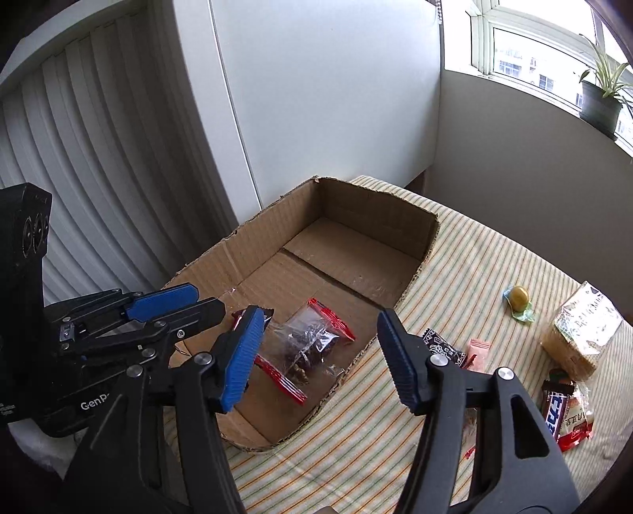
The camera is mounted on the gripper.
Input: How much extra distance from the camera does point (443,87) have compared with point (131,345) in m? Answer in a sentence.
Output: That's about 0.427 m.
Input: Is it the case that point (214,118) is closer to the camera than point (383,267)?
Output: Yes.
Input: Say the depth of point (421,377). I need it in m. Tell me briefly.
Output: Roughly 0.062 m.
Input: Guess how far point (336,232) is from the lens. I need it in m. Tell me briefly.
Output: Roughly 0.306 m from the viewpoint.
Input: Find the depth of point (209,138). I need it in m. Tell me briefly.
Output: Approximately 0.204 m.
